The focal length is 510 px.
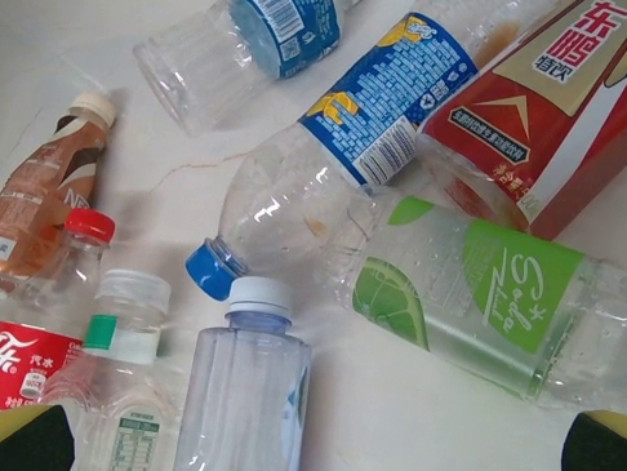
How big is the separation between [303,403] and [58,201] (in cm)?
22.7

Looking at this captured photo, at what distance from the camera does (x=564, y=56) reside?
0.20m

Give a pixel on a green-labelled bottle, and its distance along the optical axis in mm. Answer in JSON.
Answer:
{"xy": [480, 303], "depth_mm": 180}

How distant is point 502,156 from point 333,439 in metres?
0.15

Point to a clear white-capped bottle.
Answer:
(241, 445)

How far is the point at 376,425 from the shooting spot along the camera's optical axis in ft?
0.77

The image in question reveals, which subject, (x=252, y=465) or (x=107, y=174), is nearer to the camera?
(x=252, y=465)

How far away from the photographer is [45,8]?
1.849 feet

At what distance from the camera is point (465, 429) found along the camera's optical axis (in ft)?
0.71

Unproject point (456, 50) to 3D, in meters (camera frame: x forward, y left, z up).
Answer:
(0.235, -0.066, 0.085)

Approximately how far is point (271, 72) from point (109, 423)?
0.23 m

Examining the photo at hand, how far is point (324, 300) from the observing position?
272mm

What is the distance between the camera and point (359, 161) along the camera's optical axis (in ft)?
0.79

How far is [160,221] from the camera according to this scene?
0.35 m

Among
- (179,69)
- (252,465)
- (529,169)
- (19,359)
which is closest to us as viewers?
(529,169)

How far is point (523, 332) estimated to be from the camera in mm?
170

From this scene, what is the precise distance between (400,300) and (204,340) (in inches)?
3.82

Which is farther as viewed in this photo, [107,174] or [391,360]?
[107,174]

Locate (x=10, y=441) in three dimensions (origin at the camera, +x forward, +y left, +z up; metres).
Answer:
(0.076, 0.047, -0.032)
